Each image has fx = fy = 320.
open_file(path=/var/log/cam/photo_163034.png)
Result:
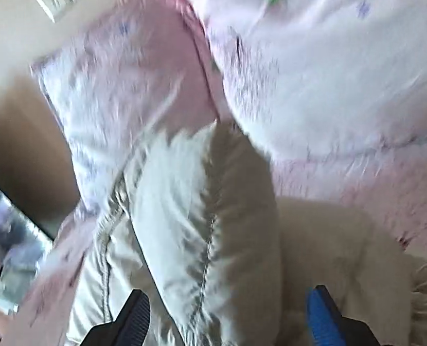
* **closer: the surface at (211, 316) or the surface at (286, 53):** the surface at (211, 316)
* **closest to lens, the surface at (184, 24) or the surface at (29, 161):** the surface at (184, 24)
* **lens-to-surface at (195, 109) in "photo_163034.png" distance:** 53.7 cm
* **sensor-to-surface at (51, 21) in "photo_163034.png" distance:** 60.0 cm
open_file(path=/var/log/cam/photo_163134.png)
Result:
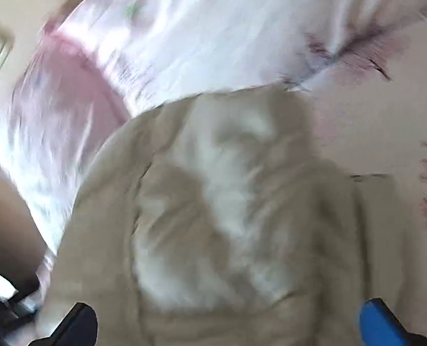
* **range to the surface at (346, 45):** 38.2 cm
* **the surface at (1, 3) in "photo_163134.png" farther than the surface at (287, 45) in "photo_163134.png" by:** 13.0 cm
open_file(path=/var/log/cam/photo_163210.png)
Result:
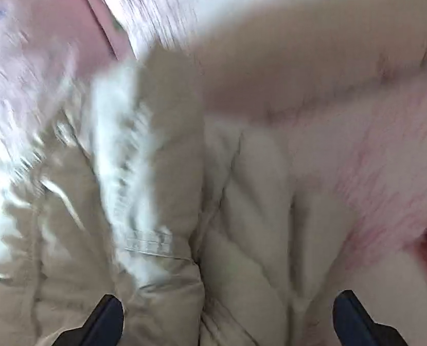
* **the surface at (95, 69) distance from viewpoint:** 34.2 cm
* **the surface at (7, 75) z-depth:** 34.4 cm
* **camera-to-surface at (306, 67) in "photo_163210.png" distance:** 23.6 cm
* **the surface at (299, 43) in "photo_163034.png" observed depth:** 35.9 cm
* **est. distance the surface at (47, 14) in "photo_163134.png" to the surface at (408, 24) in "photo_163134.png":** 65.0 cm
